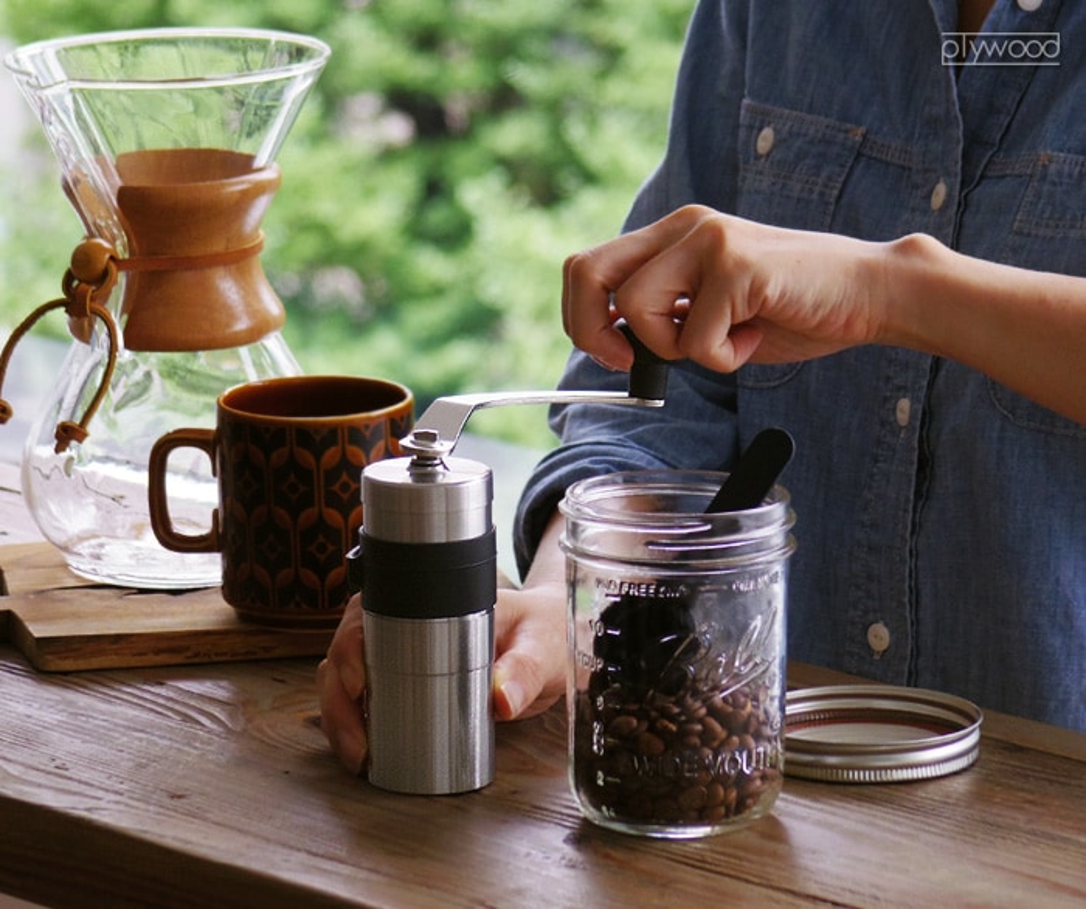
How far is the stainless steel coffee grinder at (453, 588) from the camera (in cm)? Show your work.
Edges: (622, 325), (408, 793)
Real size across the view ≈ 19.1 cm
Size in pixels = √((622 − 408)² + (793 − 325)²) = 515 px
Focal length ≈ 3100 px
Distance from the camera = focal length × real size ÷ size in pixels = 3100 × 19.1 ÷ 515 = 115.0 cm
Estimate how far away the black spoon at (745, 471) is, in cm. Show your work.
Edges: (780, 429), (725, 513)
Real size across the view ≈ 3.7 cm
Size in pixels = √((780 − 725)² + (513 − 429)²) = 100 px
Distance from the camera = focal length × real size ÷ size in pixels = 3100 × 3.7 ÷ 100 = 114.7 cm
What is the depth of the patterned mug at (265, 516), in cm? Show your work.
Edges: (150, 453), (400, 453)
Real size across the view ≈ 10.5 cm
Size in pixels = 400 − 150 = 250 px
Distance from the camera = focal length × real size ÷ size in pixels = 3100 × 10.5 ÷ 250 = 130.2 cm
